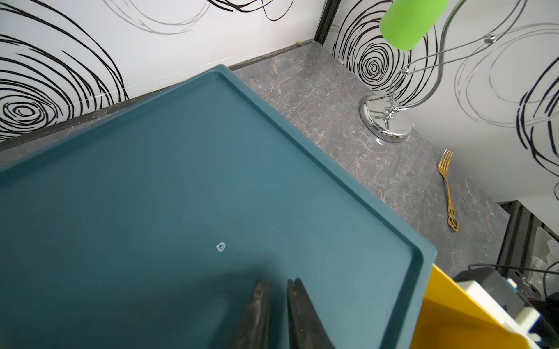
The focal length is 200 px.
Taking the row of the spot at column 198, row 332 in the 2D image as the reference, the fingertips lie above it.
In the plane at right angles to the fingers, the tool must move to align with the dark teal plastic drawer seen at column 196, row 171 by 5.0 centimeters left and 3.6 centimeters up.
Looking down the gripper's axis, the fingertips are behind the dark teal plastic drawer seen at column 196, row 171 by 4.7 centimeters.
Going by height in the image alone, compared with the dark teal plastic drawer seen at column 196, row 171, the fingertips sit lower.
